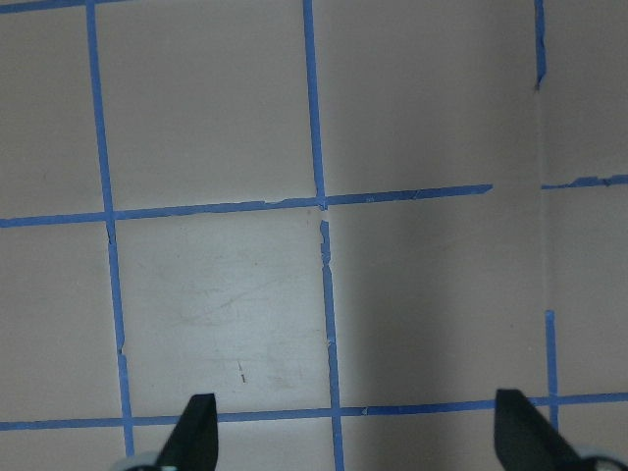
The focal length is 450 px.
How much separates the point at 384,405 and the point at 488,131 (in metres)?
0.323

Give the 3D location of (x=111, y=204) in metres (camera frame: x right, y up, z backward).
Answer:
(-0.231, 0.037, -0.512)

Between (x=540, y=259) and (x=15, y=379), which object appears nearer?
(x=540, y=259)

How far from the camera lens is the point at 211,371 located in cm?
51.8

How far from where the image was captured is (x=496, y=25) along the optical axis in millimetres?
484

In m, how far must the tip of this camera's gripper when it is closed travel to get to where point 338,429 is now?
0.390

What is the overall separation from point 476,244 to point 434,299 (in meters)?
0.076

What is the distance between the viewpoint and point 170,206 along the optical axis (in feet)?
1.671

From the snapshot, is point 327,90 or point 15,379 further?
point 15,379

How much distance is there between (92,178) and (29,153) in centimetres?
7.7

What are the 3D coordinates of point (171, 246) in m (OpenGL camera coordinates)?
(-0.164, -0.010, -0.512)

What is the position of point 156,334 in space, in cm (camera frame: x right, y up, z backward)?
(-18.2, -11.0, -51.8)

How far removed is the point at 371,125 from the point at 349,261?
151 mm

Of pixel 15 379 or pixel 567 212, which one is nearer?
pixel 567 212

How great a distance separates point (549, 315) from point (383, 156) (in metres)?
0.252

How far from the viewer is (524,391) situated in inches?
19.88

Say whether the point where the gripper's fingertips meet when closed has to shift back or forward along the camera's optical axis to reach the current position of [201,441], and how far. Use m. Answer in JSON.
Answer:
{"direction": "back", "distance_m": 0.032}

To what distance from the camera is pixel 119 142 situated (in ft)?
1.665

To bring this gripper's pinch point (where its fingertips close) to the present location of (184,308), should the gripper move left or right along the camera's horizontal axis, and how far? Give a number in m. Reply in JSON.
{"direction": "left", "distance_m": 0.162}

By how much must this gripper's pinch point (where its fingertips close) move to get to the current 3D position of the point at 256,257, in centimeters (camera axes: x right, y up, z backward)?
(-8.0, 3.5, -34.8)

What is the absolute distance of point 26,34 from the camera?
505mm

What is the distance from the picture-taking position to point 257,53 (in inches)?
19.52

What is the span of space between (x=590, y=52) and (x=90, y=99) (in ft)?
1.785

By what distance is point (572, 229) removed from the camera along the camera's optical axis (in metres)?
0.493

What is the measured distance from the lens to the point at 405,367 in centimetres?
50.9
